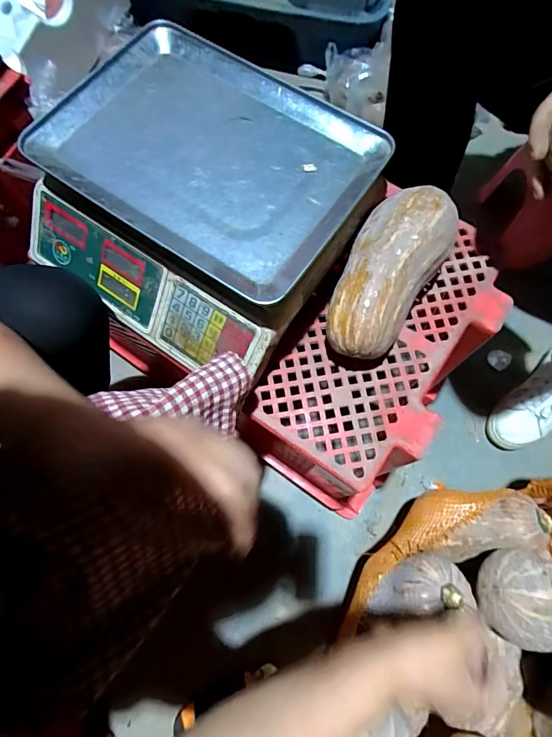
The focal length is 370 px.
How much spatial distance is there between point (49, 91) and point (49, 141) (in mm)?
694

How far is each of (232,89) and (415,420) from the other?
435 mm

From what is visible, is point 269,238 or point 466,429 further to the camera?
point 466,429

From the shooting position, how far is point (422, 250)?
1.236 feet

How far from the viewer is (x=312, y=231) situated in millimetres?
369

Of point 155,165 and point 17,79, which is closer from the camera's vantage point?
point 155,165

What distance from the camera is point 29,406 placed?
22.6 cm

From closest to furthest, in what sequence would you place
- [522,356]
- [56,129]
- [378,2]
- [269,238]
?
[269,238] < [56,129] < [522,356] < [378,2]

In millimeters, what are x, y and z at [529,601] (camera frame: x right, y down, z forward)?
(273, 252, 402)

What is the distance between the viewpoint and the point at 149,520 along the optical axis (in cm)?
29.7

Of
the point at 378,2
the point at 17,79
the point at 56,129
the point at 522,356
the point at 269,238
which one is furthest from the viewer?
the point at 378,2

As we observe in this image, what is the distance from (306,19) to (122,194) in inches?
33.95

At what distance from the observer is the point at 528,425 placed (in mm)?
678

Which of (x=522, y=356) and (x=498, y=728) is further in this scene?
(x=522, y=356)

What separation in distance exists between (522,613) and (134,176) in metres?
0.630

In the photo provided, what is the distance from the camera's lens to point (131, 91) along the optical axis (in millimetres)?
433

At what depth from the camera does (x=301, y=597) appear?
0.653 metres

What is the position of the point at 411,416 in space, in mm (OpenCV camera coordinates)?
(153, 54, 420)

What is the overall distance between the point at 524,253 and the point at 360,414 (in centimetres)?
63.2

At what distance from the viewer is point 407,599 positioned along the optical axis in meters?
0.443

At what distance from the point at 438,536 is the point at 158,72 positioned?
2.278ft

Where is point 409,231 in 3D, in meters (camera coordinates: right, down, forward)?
(0.136, -0.140, 0.381)

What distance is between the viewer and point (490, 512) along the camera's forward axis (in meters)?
0.496
